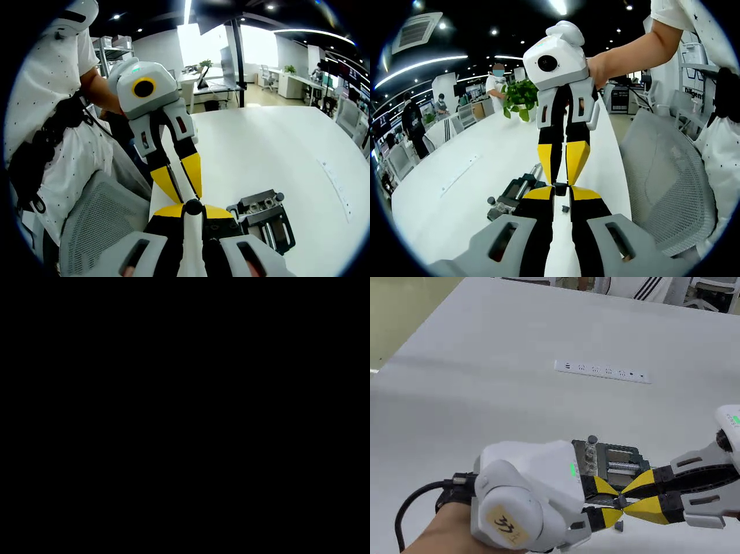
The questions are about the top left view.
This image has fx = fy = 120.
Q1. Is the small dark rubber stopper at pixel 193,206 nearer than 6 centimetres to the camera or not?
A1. Nope.

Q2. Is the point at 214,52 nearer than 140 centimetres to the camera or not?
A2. Nope.

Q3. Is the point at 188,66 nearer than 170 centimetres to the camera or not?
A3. Nope.

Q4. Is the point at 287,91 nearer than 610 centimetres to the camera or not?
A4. Yep.

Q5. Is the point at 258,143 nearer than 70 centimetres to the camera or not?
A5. Yep.

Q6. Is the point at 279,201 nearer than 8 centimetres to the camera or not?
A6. Nope.

